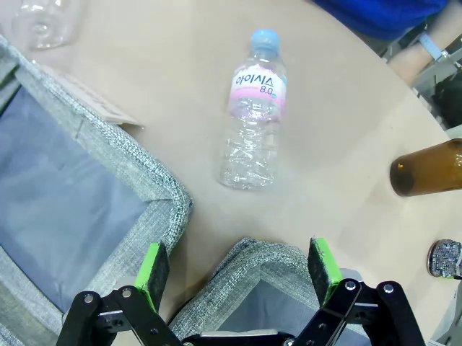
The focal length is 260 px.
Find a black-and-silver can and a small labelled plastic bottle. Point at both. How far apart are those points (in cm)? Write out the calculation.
Black-and-silver can: at (445, 258), depth ≈ 26.6 cm
Small labelled plastic bottle: at (254, 108), depth ≈ 22.8 cm
Offset in the image plane ≈ 33.3 cm
Depth offset = 26.6 − 22.8 = 3.8 cm
Total distance = √(offset in the image plane² + depth offset²) = √(33.3² + 3.8²) = 33.5 cm
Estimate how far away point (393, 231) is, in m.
0.287
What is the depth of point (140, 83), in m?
0.264
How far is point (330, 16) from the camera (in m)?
0.317
